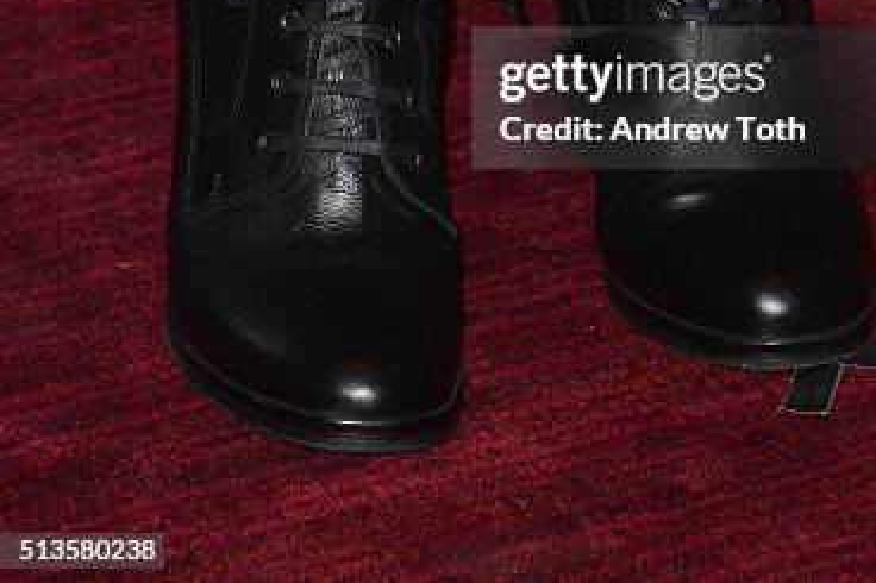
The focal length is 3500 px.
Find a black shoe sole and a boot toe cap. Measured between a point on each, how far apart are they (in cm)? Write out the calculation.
Black shoe sole: at (310, 419), depth ≈ 110.9 cm
Boot toe cap: at (329, 343), depth ≈ 111.2 cm
Gap across the image ≈ 2.4 cm
Depth gap = 111.2 - 110.9 = 0.3 cm
Total distance = √(gap across the image² + depth gap²) = √(2.4² + 0.3²) = 2.4 cm
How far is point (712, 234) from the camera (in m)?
1.16
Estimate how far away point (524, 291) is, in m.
1.20
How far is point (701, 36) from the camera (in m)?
1.19
